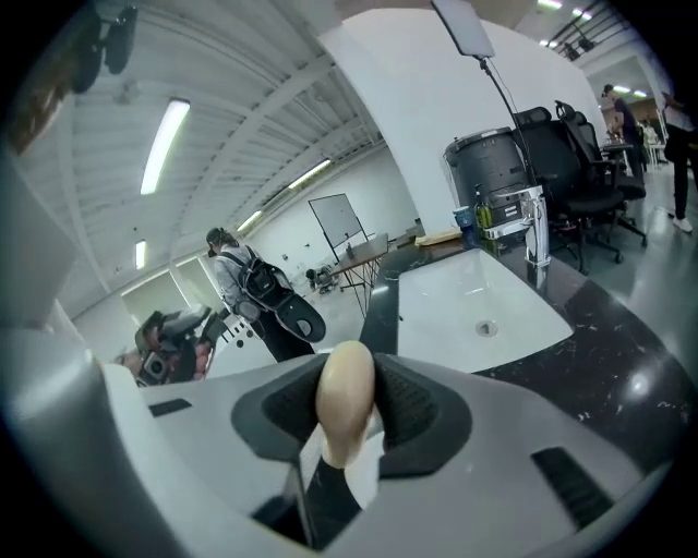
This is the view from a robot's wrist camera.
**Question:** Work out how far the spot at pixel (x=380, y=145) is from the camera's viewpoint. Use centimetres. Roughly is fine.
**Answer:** 368 cm

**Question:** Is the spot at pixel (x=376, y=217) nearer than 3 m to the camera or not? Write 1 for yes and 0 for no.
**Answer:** 0

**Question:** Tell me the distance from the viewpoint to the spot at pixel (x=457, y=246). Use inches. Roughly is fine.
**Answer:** 22 in

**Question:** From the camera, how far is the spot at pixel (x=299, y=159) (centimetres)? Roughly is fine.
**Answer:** 313 cm

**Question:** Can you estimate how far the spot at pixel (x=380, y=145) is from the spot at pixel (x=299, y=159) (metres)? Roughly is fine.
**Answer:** 2.18 m

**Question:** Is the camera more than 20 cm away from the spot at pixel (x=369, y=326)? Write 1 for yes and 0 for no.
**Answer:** 1

